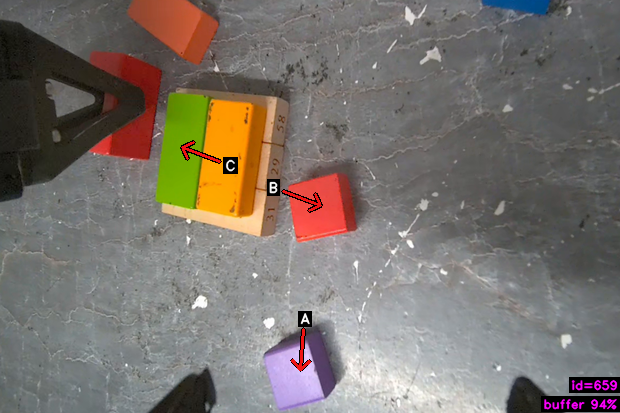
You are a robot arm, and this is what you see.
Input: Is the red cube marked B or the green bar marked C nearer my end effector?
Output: the red cube
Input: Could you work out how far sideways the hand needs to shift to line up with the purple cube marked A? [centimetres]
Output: 3 cm to the left
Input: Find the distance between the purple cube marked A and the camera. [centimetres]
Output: 19 cm
